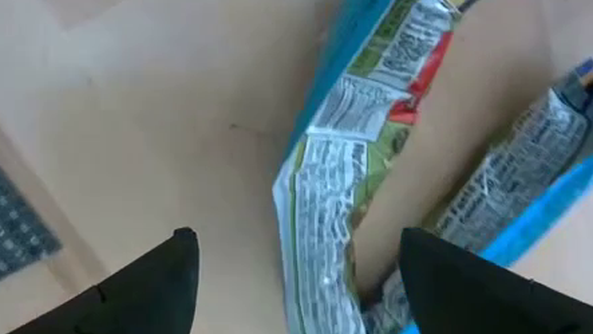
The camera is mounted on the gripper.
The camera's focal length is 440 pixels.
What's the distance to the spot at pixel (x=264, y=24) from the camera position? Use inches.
approximately 5.0 inches

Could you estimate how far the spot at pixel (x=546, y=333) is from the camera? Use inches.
approximately 2.5 inches

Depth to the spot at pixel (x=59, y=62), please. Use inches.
approximately 4.8 inches

